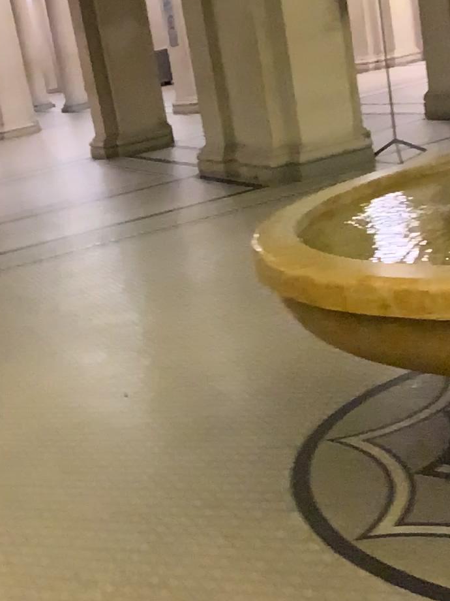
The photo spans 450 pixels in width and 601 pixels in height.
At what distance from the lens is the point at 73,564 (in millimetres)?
2978

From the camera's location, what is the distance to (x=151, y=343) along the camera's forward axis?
15.9 feet

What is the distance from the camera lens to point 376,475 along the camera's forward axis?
318 cm

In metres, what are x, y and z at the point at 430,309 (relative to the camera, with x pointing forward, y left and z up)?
(2.31, -0.45, -0.02)

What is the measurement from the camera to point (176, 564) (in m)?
2.89

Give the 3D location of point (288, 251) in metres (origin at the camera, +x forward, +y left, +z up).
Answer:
(2.80, -0.17, 0.13)

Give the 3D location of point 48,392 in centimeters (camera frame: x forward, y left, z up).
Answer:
(447, 77, -40)

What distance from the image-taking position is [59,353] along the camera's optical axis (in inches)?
195

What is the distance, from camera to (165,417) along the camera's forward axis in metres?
3.99

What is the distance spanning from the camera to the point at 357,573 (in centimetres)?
268

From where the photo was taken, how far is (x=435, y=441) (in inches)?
133

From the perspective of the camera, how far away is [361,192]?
3565 millimetres
